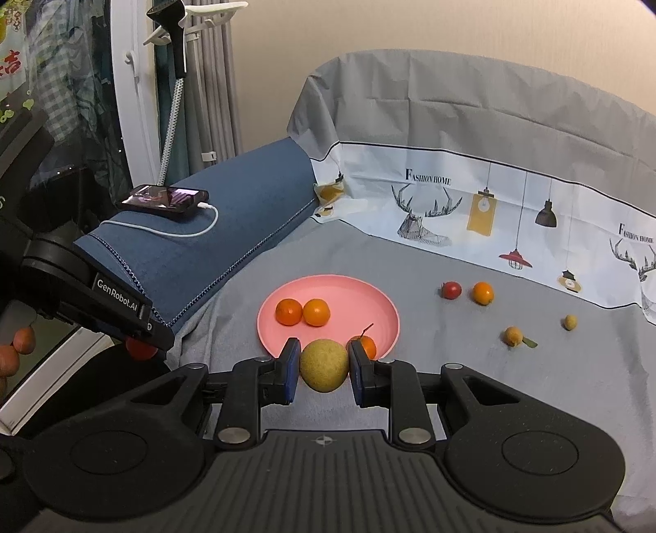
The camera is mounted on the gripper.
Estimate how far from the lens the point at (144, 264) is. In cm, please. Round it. The depth is 35 cm.
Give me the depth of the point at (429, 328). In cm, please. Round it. Maybe 44 cm.
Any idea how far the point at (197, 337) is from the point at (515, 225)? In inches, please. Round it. Somewhere around 28 in.
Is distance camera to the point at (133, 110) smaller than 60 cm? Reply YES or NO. NO
